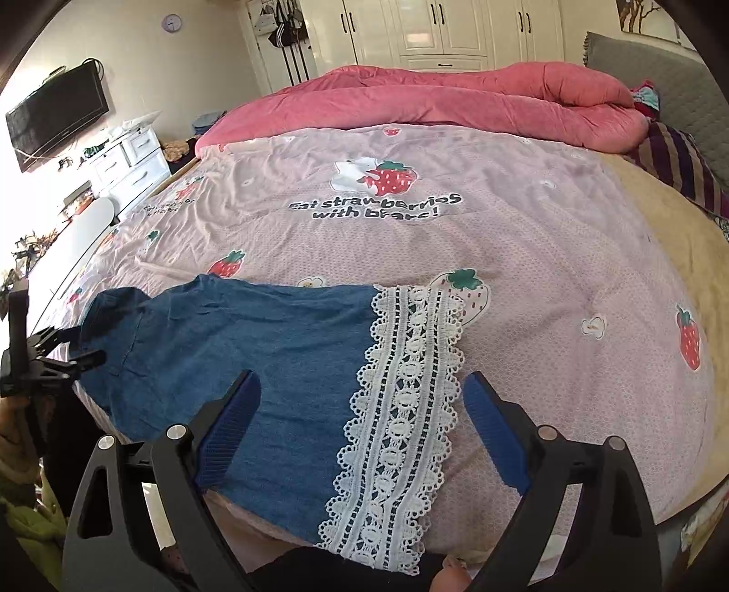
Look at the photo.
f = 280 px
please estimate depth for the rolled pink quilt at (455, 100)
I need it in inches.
approximately 21.4 inches
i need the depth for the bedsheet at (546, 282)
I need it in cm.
approximately 23.4 centimeters
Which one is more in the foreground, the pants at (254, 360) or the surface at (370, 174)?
the pants at (254, 360)
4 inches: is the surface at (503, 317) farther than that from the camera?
yes
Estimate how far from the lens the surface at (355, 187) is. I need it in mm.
approximately 424 millimeters
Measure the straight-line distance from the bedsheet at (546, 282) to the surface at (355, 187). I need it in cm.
approximately 31.6 centimeters
